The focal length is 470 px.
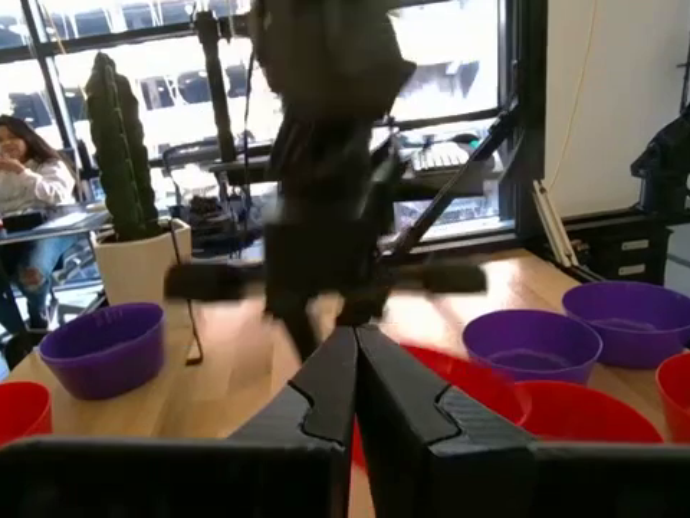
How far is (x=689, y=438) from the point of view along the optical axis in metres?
0.353

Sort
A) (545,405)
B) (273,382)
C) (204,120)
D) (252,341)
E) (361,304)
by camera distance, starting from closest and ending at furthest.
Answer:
(361,304)
(545,405)
(273,382)
(252,341)
(204,120)

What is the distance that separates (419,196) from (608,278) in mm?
471

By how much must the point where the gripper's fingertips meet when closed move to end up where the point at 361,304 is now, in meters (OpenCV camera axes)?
(0.008, 0.009, 0.188)

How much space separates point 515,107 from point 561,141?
7.246 feet

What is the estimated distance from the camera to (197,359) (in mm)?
569

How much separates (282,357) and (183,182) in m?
2.871

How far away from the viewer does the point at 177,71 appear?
2974 millimetres

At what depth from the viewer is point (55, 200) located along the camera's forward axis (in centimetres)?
226.8

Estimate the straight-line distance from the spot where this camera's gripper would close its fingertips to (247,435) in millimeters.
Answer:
56

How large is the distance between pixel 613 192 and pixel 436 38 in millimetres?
1414

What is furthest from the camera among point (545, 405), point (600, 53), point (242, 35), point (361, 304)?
point (600, 53)

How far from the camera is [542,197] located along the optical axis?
0.767 meters

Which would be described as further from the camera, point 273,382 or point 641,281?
point 641,281

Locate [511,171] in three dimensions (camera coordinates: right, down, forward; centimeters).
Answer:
(27.6, -14.5, 80.0)

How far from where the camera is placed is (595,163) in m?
2.761

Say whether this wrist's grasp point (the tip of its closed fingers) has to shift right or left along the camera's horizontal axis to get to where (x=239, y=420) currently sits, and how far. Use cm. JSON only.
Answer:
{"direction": "left", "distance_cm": 10.6}

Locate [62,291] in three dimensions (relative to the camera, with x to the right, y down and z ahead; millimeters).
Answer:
(-1601, 184, 2511)

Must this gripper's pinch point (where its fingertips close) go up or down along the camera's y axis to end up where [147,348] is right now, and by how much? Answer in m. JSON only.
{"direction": "down", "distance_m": 0.070}

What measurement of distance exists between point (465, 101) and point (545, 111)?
8.283ft

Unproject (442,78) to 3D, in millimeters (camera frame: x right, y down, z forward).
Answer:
(615, -1156, 3036)

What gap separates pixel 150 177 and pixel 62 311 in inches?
90.68

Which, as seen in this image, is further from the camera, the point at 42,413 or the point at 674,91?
the point at 674,91

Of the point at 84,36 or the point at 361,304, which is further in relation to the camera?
the point at 84,36

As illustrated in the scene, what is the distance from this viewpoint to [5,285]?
221.3cm

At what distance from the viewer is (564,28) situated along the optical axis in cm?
254.5

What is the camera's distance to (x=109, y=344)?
1.670 feet
